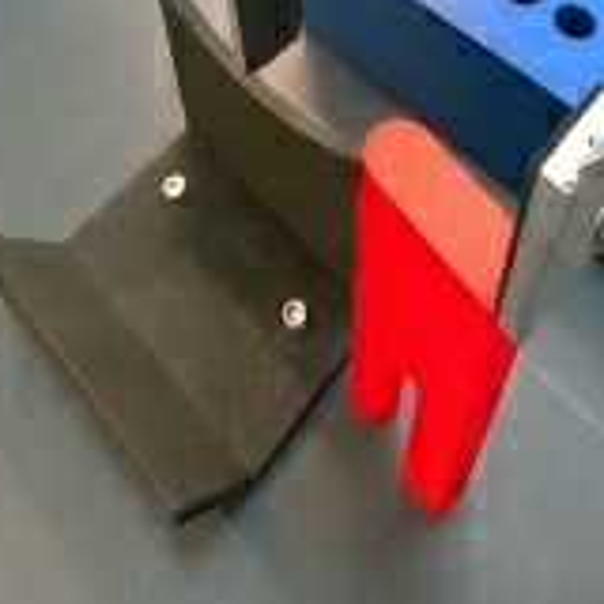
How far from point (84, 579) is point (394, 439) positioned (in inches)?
4.52

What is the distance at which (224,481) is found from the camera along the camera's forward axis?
20.4 centimetres

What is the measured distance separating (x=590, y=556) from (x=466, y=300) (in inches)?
4.34

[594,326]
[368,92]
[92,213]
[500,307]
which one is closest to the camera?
[500,307]

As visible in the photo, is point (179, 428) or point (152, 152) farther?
point (152, 152)

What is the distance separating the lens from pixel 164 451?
0.20 metres

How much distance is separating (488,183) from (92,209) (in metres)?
0.19

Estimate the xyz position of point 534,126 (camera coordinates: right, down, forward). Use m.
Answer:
(0.099, -0.056, 0.242)

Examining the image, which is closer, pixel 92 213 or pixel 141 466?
pixel 141 466

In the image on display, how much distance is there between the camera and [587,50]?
0.23 meters

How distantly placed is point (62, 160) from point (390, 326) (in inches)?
7.61

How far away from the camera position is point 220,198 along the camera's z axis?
268mm

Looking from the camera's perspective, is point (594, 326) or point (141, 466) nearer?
point (141, 466)

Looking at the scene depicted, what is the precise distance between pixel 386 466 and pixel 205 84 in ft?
0.45

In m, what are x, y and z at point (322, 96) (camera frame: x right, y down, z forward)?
(0.011, -0.080, 0.302)

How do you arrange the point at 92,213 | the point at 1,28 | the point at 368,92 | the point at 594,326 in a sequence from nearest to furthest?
1. the point at 594,326
2. the point at 92,213
3. the point at 368,92
4. the point at 1,28

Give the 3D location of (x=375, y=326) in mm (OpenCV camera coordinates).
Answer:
(23, 6, 183)

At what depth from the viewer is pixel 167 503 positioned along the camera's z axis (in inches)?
7.17

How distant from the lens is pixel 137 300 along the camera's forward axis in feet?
0.82

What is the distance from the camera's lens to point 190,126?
0.927ft

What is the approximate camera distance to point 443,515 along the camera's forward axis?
21.0 cm

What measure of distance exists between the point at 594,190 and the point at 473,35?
0.530 feet

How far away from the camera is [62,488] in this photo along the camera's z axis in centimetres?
22.6
